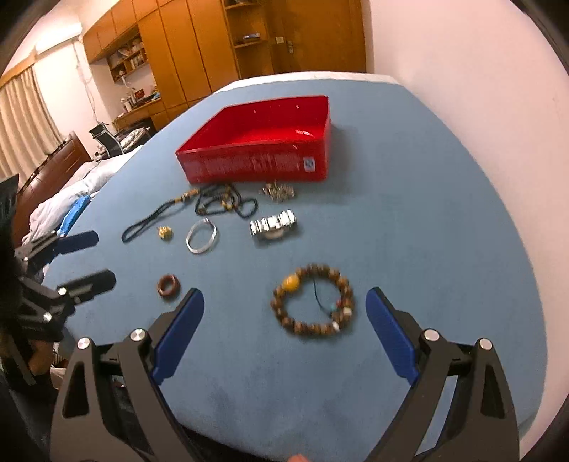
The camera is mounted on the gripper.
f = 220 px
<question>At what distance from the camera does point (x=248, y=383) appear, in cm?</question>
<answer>15.1 cm</answer>
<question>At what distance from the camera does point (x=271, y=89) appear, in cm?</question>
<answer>75.8 cm</answer>
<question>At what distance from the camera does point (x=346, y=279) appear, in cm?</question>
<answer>19.4 cm</answer>
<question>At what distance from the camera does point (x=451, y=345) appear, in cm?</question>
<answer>5.7 cm</answer>
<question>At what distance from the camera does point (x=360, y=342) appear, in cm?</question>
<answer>16.2 cm</answer>
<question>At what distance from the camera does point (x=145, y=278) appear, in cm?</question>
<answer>23.8 cm</answer>
